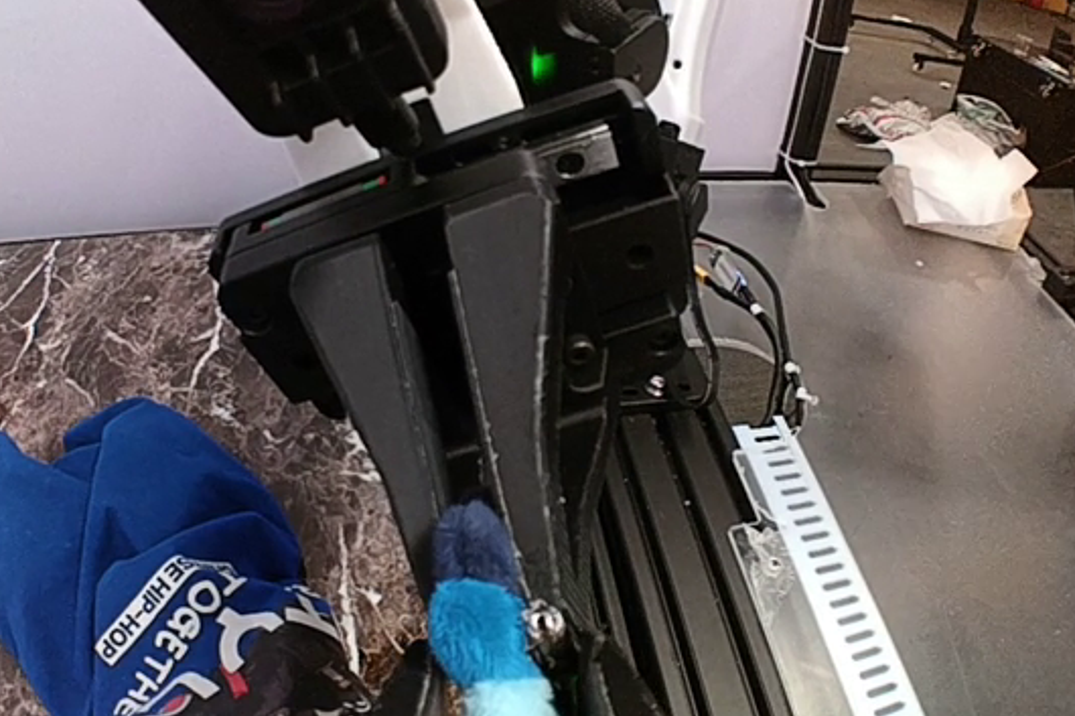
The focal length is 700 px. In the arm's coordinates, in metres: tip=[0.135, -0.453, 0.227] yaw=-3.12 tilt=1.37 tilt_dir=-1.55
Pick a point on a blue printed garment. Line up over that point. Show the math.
Blue printed garment: at (134, 568)
Spot straight below the gripper: (499, 670)
Gap right in the image ≈ -0.151 m
Gap up in the image ≈ 0.097 m
Image right, in the arm's axes = (cos(yaw), sin(yaw)) = (cos(-3.12), sin(-3.12)) = (-1.000, -0.022)
Image up, in the arm's axes = (-sin(yaw), cos(yaw)) = (0.022, -1.000)
Move = gap right × image right + gap up × image up = -0.151 × (-1.000, -0.022) + 0.097 × (0.022, -1.000) = (0.153, -0.094) m
Target = tip + move = (0.135, -0.453) + (0.153, -0.094) = (0.288, -0.547) m
Distance to move = √(0.153² + (-0.094)²) = 0.180 m
Already lined up (within 0.02 m)? 0.180 ≥ 0.02, so no
